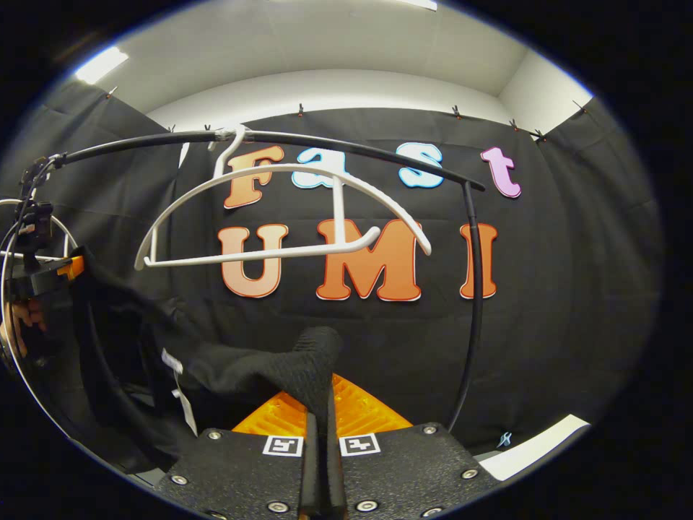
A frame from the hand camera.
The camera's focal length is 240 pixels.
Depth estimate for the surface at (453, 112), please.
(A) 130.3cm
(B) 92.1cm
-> (B) 92.1cm
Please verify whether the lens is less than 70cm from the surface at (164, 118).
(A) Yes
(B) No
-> (B) No
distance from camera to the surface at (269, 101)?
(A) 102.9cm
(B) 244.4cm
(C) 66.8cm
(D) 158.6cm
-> (A) 102.9cm
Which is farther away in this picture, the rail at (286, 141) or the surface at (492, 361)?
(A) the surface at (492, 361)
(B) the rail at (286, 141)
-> (A) the surface at (492, 361)
